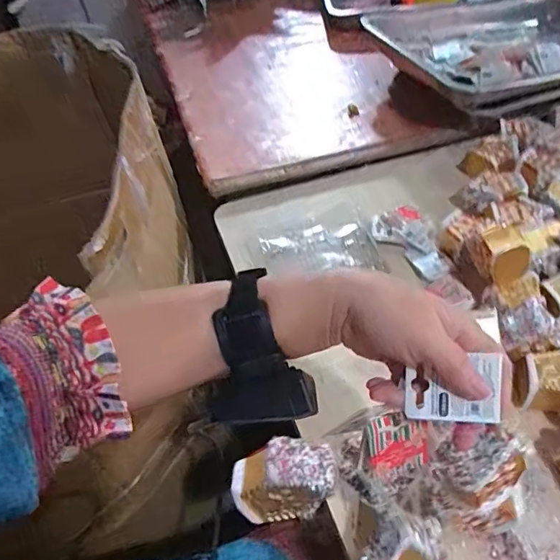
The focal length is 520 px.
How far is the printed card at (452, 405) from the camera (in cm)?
33.7
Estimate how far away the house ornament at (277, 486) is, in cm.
43.7
